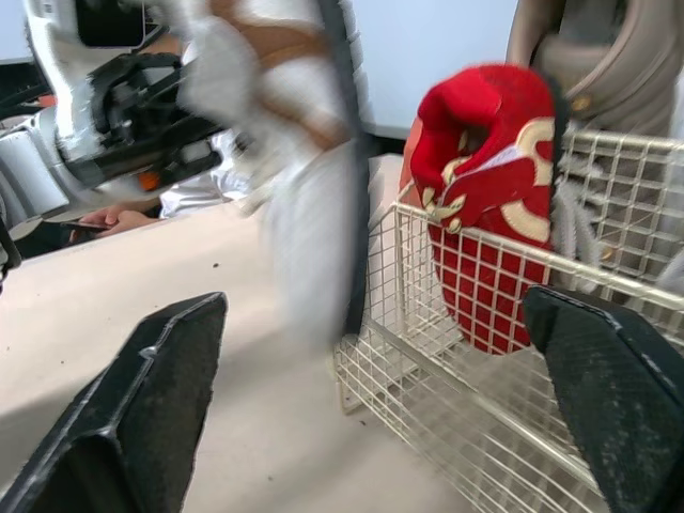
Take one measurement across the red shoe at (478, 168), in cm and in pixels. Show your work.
Actual span ≈ 15.1 cm
Endpoints: (464, 337), (488, 64)
Apparent span = √((488 - 464)² + (337 - 64)²) = 274 px
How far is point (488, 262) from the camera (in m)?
0.214
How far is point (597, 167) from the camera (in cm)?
23.5
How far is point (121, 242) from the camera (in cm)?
61.3
